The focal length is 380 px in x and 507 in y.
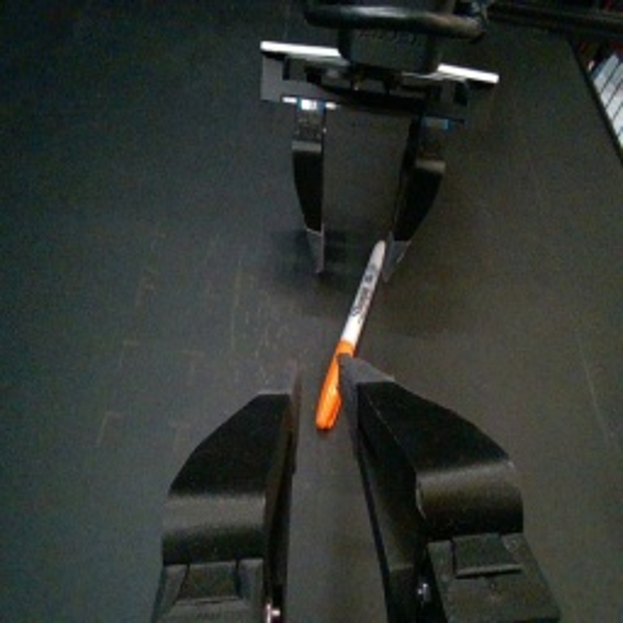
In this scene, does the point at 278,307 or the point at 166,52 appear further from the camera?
the point at 166,52

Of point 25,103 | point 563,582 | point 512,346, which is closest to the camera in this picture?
point 563,582

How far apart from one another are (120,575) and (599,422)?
31.5cm

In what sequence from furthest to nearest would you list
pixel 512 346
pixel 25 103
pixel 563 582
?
pixel 25 103 → pixel 512 346 → pixel 563 582

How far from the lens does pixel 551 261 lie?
0.32 meters

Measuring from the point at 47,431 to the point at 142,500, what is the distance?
0.07 meters

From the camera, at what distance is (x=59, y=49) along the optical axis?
37.8 centimetres

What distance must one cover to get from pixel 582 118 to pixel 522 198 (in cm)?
14.6

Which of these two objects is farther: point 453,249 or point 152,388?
point 453,249

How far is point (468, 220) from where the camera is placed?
0.33 metres

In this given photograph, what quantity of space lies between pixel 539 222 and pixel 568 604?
0.738ft

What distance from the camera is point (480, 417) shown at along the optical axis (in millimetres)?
257

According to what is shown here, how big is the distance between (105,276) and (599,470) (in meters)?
0.36

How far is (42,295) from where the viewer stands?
268 millimetres

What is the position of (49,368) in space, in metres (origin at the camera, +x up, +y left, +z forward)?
(-0.026, 0.171, 0.247)

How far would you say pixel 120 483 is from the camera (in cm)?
22.3

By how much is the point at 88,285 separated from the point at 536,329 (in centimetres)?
33.3

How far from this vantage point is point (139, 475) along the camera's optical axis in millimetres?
225

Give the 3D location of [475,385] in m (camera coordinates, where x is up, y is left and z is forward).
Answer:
(-0.037, -0.115, 0.266)

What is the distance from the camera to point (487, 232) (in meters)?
0.32

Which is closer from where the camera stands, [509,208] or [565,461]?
[565,461]

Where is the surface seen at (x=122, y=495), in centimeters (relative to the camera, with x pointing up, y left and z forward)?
(-7.8, 11.0, 22.1)

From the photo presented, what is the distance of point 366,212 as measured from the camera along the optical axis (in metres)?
0.32
